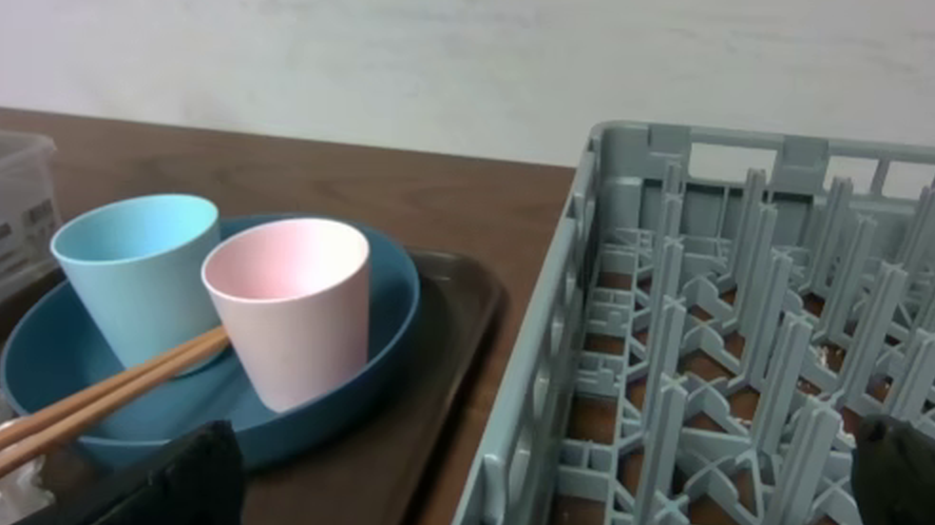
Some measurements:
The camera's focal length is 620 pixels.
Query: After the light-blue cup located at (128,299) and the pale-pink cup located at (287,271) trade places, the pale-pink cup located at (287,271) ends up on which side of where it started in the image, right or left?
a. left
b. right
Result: a
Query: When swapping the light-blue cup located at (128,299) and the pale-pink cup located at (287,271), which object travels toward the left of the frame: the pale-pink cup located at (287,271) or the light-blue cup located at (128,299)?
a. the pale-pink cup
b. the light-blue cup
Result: a
